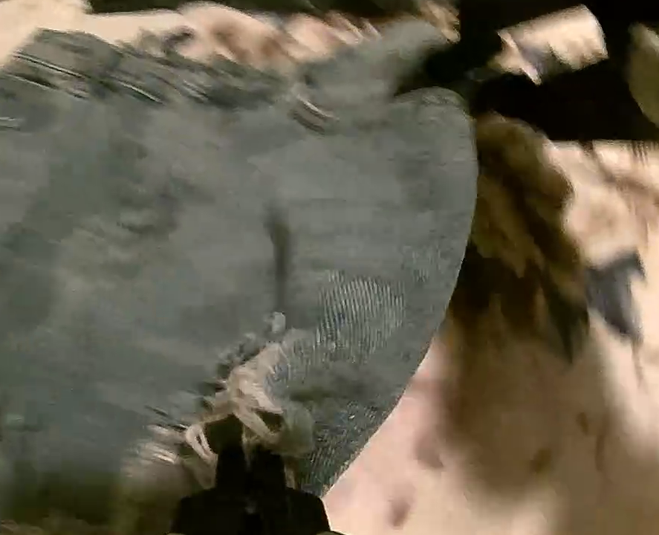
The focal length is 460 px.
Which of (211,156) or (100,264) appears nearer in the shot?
(100,264)

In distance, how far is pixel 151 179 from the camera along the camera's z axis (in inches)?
9.01

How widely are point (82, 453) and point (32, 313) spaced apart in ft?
0.254

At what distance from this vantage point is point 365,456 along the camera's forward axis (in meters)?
0.184

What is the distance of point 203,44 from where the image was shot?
301 millimetres

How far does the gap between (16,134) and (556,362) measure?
351mm

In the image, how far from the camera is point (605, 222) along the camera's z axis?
249mm

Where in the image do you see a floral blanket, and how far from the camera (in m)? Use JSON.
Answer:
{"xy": [537, 440], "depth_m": 0.191}

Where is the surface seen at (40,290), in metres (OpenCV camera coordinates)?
(-0.144, 0.008, 0.195)

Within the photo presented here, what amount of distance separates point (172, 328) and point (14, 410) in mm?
88

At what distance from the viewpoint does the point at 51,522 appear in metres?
0.146

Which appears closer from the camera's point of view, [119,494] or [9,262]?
[119,494]

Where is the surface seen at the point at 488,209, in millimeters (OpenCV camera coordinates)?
(88, -33, 240)

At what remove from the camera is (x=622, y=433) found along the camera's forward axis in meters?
0.193

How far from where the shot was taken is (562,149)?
0.275 m

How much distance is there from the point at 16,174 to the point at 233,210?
0.146m

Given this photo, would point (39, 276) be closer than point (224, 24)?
Yes

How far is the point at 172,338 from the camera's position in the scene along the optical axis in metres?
0.186
